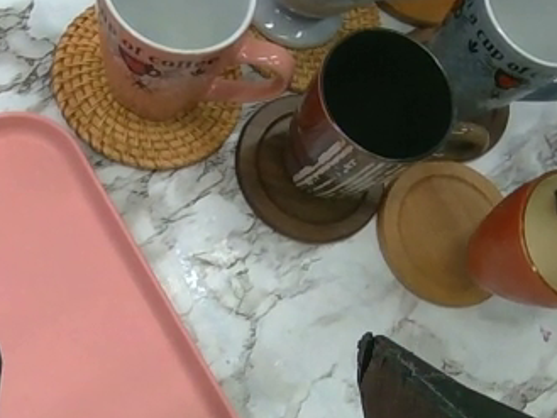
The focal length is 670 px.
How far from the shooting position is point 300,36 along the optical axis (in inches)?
15.74

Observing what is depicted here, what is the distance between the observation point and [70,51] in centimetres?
36.1

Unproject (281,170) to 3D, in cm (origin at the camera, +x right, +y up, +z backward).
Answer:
(0.1, 2.1, -37.9)

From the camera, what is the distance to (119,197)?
13.82 inches

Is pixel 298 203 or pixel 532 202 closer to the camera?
pixel 532 202

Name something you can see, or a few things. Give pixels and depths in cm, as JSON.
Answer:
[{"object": "woven coaster", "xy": [104, 110], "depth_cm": 35.7}, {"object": "pink cup", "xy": [173, 4], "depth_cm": 32.4}]

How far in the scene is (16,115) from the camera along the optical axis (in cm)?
33.2

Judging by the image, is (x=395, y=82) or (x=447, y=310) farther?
(x=447, y=310)

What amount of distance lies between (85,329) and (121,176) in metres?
0.085

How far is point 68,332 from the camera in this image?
0.317 metres

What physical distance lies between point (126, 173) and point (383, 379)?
9.91 inches

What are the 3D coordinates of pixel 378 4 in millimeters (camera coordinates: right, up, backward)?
(62, 130, -445)

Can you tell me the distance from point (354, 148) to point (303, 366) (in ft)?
0.414

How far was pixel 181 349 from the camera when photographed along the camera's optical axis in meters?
0.329

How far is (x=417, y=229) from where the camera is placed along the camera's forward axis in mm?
397

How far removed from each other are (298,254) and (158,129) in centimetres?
10.4

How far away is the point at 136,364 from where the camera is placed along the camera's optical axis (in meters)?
0.322

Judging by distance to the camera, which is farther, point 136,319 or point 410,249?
point 410,249
